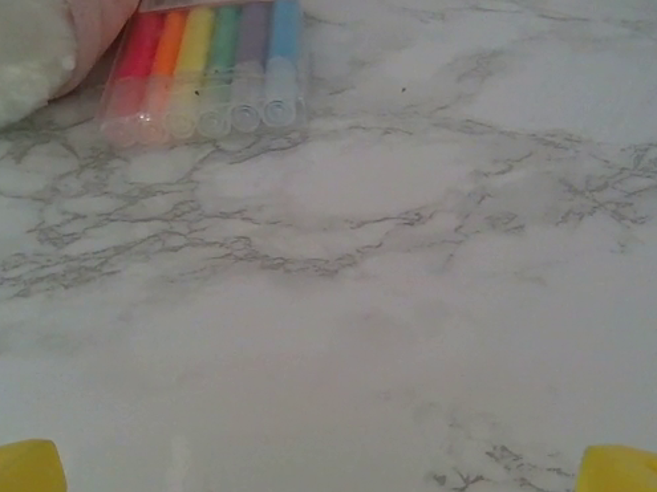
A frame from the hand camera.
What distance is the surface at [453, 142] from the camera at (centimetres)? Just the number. 25.2
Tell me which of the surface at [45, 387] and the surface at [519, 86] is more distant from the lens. surface at [519, 86]
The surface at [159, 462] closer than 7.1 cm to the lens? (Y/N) N.
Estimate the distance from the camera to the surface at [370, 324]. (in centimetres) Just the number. 18.5
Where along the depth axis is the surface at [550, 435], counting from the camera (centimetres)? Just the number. 16.0
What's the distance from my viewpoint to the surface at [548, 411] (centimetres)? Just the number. 16.5
